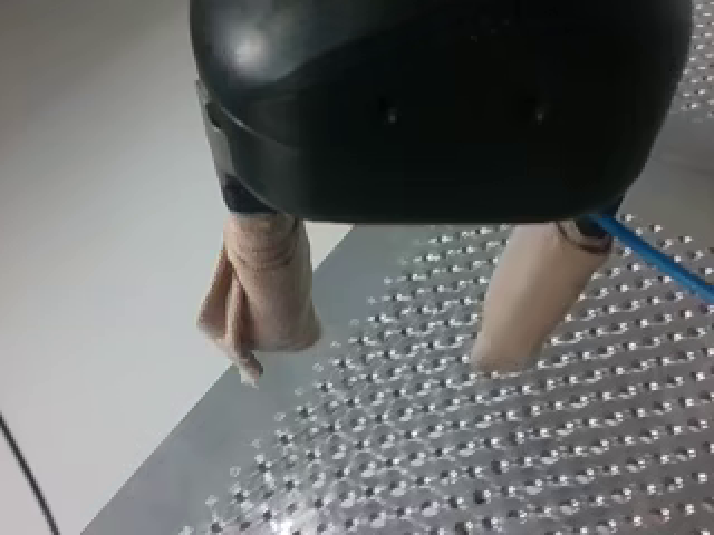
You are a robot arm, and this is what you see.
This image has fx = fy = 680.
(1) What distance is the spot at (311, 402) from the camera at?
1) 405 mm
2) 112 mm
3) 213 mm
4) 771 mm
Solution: 1)
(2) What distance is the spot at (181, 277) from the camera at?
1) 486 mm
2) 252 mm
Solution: 1)
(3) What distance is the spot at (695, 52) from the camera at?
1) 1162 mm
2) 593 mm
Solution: 2)
